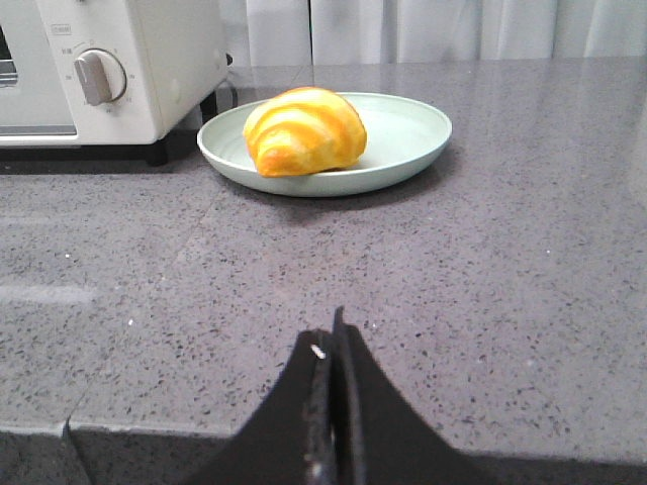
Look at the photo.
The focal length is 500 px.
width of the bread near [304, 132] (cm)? 7.8
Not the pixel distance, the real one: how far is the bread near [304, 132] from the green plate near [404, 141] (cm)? 13.6
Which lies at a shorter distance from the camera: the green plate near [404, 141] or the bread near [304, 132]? bread
